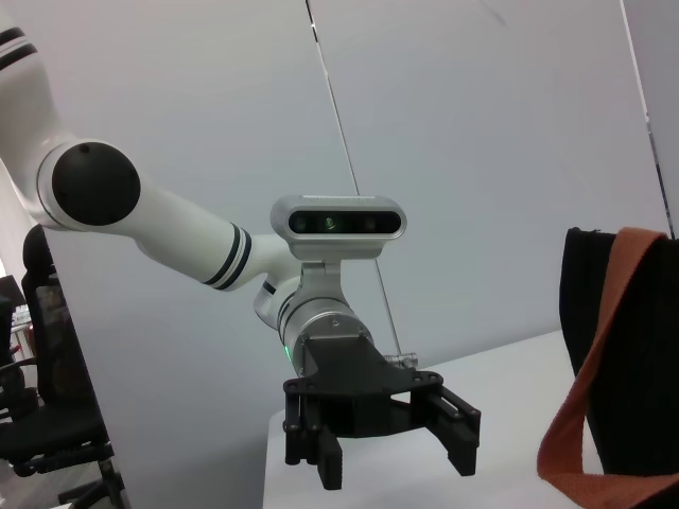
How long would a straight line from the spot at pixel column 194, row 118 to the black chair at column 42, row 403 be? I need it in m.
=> 1.649
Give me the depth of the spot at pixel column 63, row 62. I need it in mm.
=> 802
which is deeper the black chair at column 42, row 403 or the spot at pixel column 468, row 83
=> black chair at column 42, row 403
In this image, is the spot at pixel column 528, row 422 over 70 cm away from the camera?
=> No
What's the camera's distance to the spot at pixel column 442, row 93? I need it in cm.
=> 84.5
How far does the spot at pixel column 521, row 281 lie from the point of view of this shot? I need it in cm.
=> 87.8
